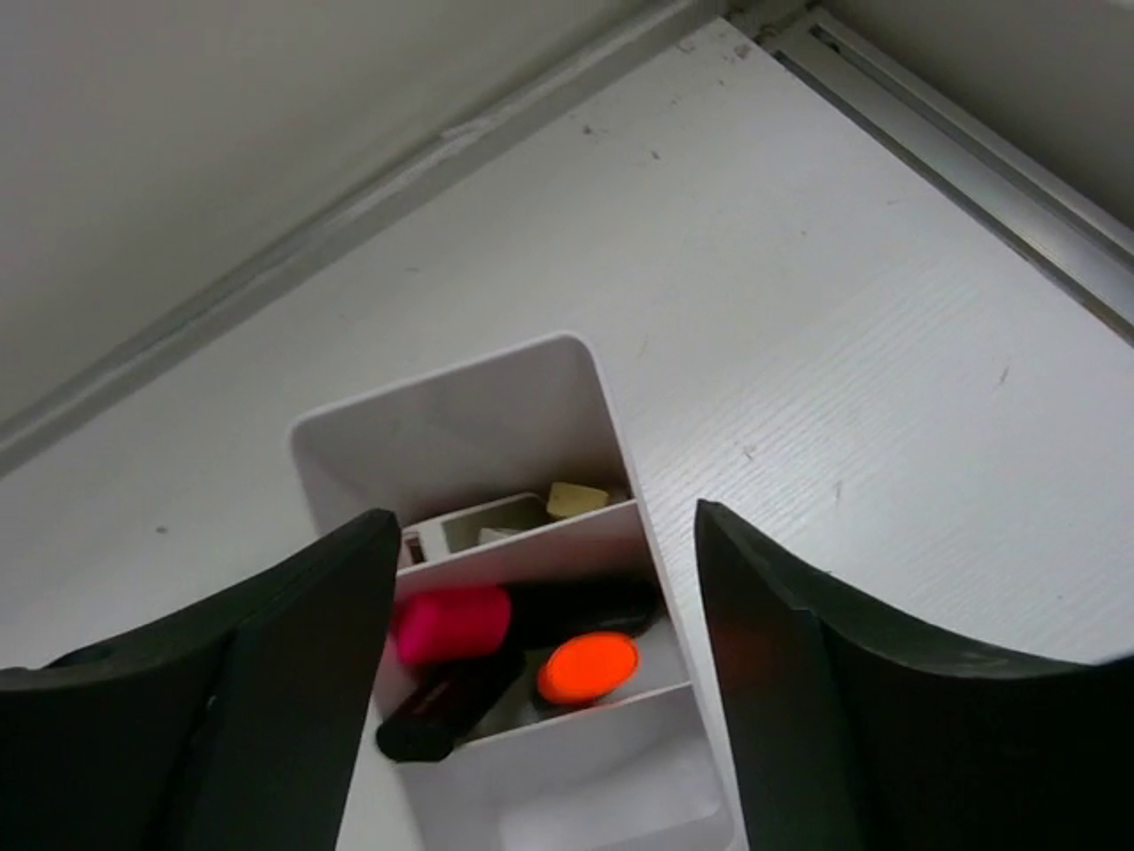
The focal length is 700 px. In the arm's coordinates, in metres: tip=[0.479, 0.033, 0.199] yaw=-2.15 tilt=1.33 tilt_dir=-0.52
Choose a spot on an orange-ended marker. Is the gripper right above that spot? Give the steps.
Orange-ended marker: pixel (589, 665)
Where the gripper would land: (629, 625)
Error right in the image ≈ -0.006 m
Error up in the image ≈ -0.020 m
Image right, in the arm's axes = (cos(yaw), sin(yaw)) = (cos(-2.15), sin(-2.15)) = (-0.547, -0.837)
Image up, in the arm's axes = (-sin(yaw), cos(yaw)) = (0.837, -0.547)
Move = error right × image right + error up × image up = -0.006 × (-0.547, -0.837) + (-0.020) × (0.837, -0.547) = (-0.013, 0.016) m
Goal = tip + move = (0.479, 0.033) + (-0.013, 0.016) = (0.466, 0.049) m
Length of the move = √((-0.013)² + 0.016²) = 0.021 m
Lined up (within 0.02 m)? 0.021 ≥ 0.02, so no
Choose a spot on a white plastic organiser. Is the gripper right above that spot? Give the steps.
White plastic organiser: pixel (621, 775)
Where the gripper would land: (629, 625)
Error right in the image ≈ -0.011 m
Error up in the image ≈ -0.051 m
Image right, in the arm's axes = (cos(yaw), sin(yaw)) = (cos(-2.15), sin(-2.15)) = (-0.547, -0.837)
Image up, in the arm's axes = (-sin(yaw), cos(yaw)) = (0.837, -0.547)
Move = error right × image right + error up × image up = -0.011 × (-0.547, -0.837) + (-0.051) × (0.837, -0.547) = (-0.037, 0.037) m
Goal = tip + move = (0.479, 0.033) + (-0.037, 0.037) = (0.442, 0.070) m
Length of the move = √((-0.037)² + 0.037²) = 0.052 m
Lined up (within 0.02 m)? 0.052 ≥ 0.02, so no
